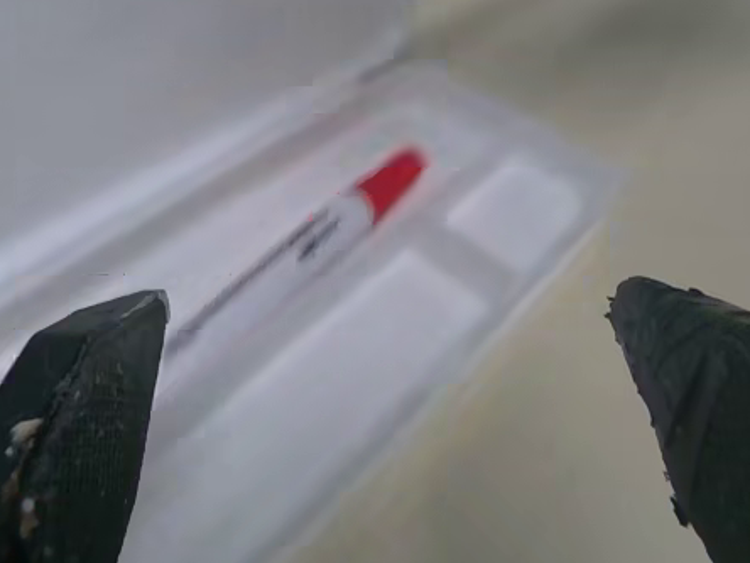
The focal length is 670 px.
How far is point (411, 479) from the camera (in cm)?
15.5
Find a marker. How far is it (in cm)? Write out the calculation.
Pixel: (348, 218)
Edge pixels: (270, 252), (300, 287)
Size in pixels = √((300 - 270)² + (287 - 252)²) = 46 px
Physical size ≈ 1.4 cm
Depth = focal length · physical size / size in pixels = 670 · 1.4 / 46 = 20.4 cm
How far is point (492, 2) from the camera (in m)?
0.311
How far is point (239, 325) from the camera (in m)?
0.179
